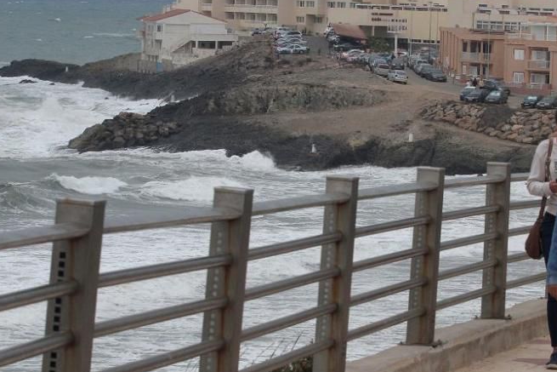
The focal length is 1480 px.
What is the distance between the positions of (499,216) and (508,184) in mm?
210

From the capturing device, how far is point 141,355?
16.1 metres

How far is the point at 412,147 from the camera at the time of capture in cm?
7604

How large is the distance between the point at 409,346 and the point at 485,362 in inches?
33.4

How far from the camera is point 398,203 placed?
44236 mm

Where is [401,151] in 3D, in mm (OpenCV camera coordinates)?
(6361, -1801, 76243)

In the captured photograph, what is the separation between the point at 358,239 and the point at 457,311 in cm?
1404

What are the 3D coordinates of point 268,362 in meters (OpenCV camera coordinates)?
(-0.05, 0.78, 6.57)

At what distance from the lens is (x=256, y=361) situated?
14024mm

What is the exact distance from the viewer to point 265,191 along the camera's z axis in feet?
199

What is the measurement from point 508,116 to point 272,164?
13.6 m

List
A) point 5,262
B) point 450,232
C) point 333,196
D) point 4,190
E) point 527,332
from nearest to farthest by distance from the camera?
point 333,196
point 527,332
point 5,262
point 450,232
point 4,190

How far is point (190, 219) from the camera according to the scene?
18.3 feet

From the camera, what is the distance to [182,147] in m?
79.2

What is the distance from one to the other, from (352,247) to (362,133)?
72.9 m

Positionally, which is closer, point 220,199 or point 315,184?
point 220,199

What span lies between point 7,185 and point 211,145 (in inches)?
1235

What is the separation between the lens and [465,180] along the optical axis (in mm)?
8973

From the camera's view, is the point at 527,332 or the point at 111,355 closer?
the point at 527,332

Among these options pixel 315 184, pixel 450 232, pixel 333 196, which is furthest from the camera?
pixel 315 184

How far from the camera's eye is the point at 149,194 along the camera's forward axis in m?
53.3

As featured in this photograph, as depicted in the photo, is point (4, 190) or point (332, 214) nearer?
point (332, 214)

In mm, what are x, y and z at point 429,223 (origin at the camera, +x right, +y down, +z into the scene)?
(827, 205, 8104)
